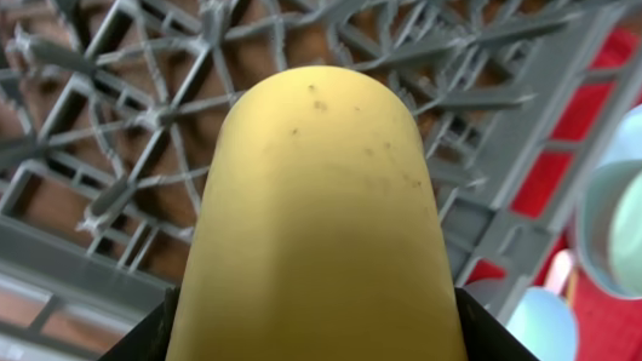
distance from camera to pixel column 364, row 52?
10.5 inches
please estimate depth for pixel column 325, row 52
10.5 inches
Which one is less deep in the scene, pixel column 6, row 166 or pixel column 310, row 236?
pixel column 310, row 236
Estimate the distance from the camera to pixel column 200, row 173.
9.9 inches
What is the Euclidean distance between pixel column 200, row 173 and pixel column 130, row 36?
3.6 inches
